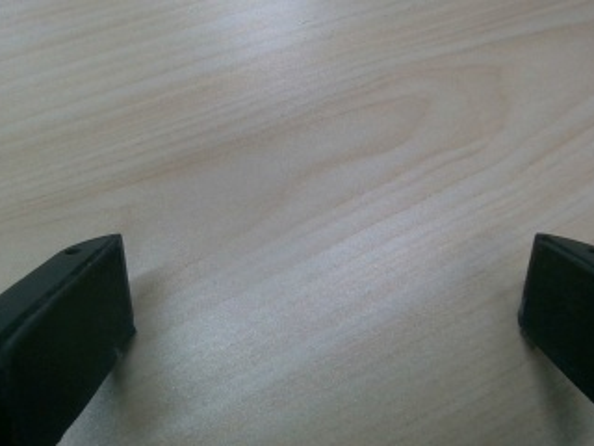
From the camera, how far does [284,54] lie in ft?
0.564

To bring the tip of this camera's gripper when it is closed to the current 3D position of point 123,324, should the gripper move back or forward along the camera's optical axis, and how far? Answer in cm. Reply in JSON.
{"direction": "back", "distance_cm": 2.4}

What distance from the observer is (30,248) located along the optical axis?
0.434 ft

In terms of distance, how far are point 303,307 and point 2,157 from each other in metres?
0.124

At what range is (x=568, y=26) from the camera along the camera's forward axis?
0.187 m

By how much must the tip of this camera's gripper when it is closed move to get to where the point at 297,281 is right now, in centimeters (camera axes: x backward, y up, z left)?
(-1.7, -1.1, 0.6)

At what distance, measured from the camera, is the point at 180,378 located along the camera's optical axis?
0.117 m

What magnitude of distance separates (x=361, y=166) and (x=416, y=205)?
0.081 feet

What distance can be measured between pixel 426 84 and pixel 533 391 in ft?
0.389

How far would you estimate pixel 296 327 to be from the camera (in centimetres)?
12.5

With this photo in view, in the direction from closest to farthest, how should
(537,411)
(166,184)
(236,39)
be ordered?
(537,411), (166,184), (236,39)

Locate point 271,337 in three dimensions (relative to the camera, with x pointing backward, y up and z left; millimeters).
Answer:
(-124, -35, 8)

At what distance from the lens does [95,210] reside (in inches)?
5.45

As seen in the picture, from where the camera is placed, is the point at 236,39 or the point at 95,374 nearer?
the point at 95,374

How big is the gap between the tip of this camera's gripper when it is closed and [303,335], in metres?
0.029

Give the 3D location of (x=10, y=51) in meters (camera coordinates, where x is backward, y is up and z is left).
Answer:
(-0.167, 0.073, 0.123)

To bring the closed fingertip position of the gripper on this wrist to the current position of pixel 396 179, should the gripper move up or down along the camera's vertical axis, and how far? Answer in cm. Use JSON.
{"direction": "up", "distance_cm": 2.4}

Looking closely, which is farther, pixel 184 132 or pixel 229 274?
pixel 184 132

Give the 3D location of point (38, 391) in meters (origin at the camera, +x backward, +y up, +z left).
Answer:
(-0.063, -0.027, 0.042)

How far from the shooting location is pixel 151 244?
5.29 inches

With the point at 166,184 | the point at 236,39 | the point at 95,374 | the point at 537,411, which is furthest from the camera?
the point at 236,39

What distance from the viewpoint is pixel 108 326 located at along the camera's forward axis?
84 mm

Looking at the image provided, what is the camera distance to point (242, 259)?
13.4cm

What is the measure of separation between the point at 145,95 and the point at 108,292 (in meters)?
0.103

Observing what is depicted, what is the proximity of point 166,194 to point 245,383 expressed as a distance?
70 millimetres

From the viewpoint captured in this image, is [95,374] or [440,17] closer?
[95,374]

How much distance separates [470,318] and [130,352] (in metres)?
0.106
